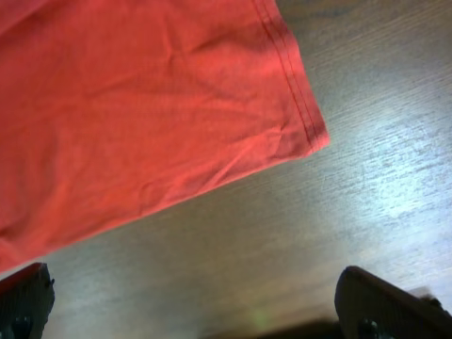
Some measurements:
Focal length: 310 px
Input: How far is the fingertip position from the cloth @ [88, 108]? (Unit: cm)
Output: 21.1 cm
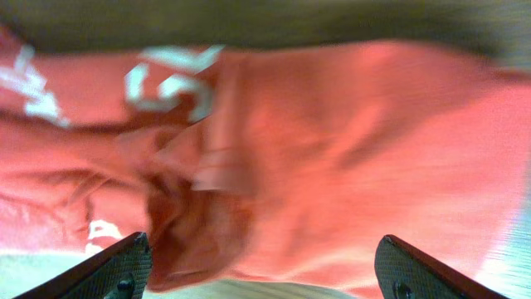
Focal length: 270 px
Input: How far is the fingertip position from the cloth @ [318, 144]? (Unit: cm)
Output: 7.8 cm
